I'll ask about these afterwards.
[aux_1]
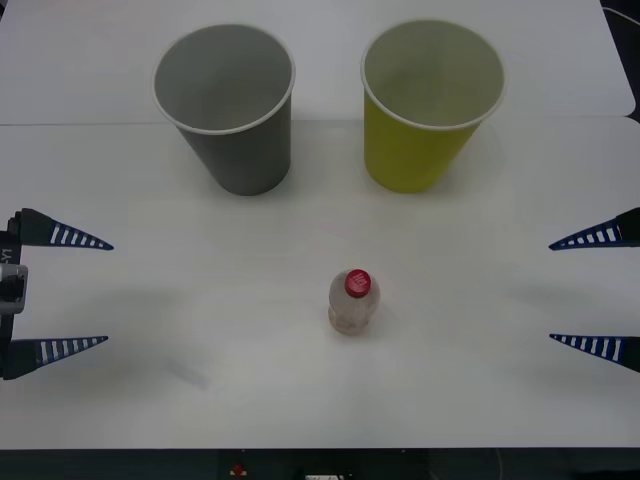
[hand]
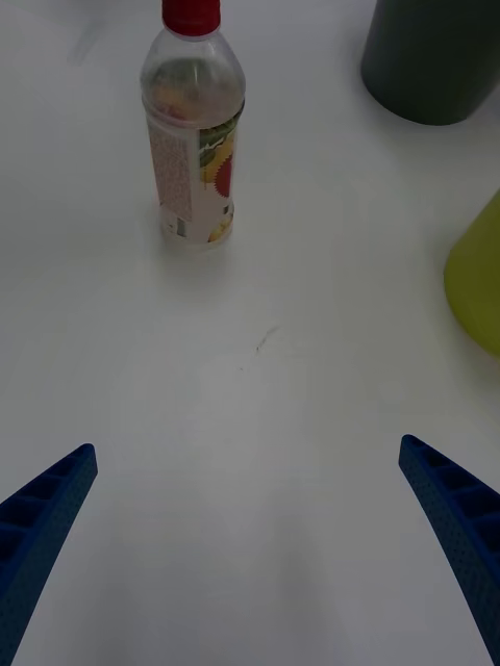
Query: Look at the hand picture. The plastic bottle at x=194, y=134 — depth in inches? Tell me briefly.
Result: 10.2 in from the camera.
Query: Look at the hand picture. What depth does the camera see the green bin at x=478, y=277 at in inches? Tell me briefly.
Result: I'd estimate 13.8 in.
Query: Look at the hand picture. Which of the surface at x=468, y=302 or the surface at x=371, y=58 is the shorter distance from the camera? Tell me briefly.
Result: The nearer one is the surface at x=468, y=302.
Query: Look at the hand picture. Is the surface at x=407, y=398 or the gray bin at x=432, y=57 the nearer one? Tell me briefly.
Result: The surface at x=407, y=398 is in front.
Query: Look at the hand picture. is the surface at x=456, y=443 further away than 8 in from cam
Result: Yes
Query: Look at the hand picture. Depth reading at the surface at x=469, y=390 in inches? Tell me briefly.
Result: Its depth is about 14.4 in.
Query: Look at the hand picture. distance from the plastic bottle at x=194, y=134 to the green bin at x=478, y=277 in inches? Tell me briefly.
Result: The distance is about 10.3 in.
